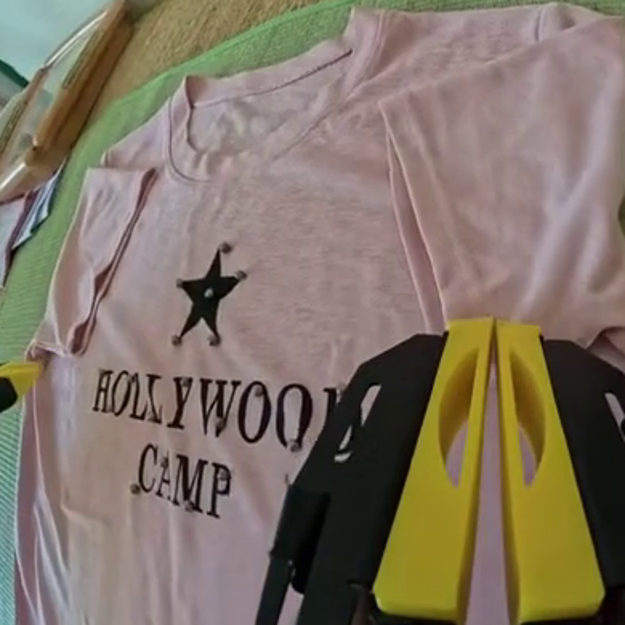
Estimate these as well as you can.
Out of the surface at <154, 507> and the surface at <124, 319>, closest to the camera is the surface at <154, 507>.
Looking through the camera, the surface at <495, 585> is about 18 cm away.
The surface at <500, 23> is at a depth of 29 cm.
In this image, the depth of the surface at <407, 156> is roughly 29 cm.
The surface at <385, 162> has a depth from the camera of 30 cm.
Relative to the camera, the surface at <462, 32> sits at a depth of 31 cm.
